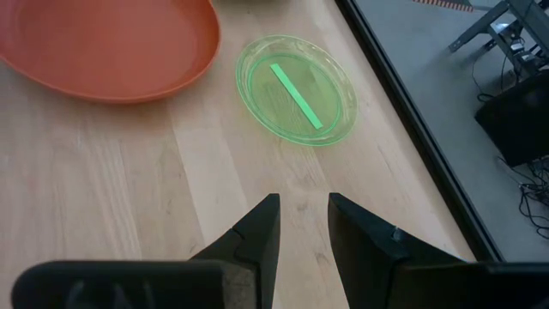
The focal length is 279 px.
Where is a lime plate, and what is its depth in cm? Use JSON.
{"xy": [296, 90], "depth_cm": 34.0}
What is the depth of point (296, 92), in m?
0.340
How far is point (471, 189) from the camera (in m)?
1.705
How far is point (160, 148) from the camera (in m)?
0.251
